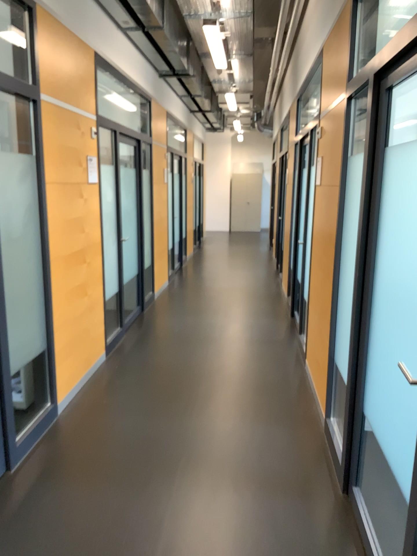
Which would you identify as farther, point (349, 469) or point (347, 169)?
point (347, 169)

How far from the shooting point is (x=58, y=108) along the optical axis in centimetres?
309

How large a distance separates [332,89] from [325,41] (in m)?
0.39

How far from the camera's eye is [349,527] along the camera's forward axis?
218cm

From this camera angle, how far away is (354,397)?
229 cm

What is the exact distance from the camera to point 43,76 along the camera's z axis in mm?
2848

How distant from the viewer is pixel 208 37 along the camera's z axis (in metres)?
4.44

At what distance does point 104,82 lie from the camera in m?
4.46

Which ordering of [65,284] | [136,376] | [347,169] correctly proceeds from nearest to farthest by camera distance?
[347,169], [65,284], [136,376]

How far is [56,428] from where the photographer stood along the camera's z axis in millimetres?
3057

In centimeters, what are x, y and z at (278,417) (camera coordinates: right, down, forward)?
(48, 99, 319)

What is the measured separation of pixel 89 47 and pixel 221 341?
2.87 m

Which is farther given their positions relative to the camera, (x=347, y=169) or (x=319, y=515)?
(x=347, y=169)

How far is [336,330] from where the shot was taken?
2.77 m

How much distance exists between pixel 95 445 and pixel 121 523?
2.36ft

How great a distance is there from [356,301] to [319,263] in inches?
52.1

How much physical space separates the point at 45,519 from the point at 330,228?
2.50m

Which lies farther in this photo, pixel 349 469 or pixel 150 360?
pixel 150 360

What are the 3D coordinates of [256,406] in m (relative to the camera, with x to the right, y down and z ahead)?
(0.35, 0.96, 3.34)

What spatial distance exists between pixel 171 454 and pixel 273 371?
1.46 meters

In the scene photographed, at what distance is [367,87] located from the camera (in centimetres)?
233

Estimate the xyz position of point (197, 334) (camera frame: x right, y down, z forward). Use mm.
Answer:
(-104, 655, 4879)

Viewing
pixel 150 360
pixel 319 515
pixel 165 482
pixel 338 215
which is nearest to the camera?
pixel 319 515
